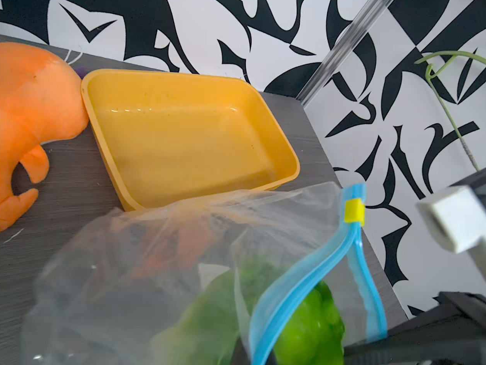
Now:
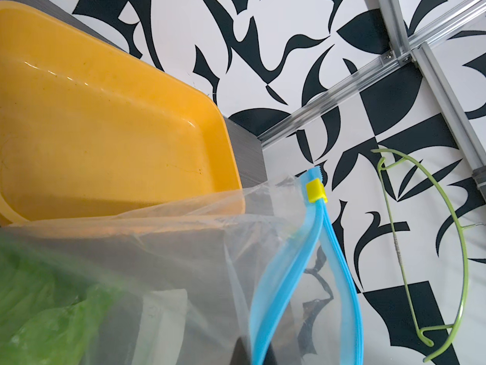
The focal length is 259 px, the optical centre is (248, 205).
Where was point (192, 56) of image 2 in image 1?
[217, 51]
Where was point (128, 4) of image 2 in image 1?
[158, 32]
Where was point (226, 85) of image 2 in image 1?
[253, 62]
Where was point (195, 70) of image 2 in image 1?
[223, 61]
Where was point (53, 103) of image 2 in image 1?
[135, 132]
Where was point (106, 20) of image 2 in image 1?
[147, 53]
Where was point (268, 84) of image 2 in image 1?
[291, 43]
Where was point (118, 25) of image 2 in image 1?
[156, 52]
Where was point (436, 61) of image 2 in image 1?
out of view
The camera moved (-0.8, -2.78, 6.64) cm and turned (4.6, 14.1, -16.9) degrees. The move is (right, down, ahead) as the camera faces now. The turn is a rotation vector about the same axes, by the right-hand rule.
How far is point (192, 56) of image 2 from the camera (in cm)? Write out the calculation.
Same point in image 1: (217, 51)
Lens distortion: small, but non-square pixels can throw off triangulation
Depth by eye ≈ 52.6 cm
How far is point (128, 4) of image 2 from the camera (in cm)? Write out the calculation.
Same point in image 1: (158, 32)
Lens distortion: small, but non-square pixels can throw off triangulation
Depth by eye ≈ 41.8 cm
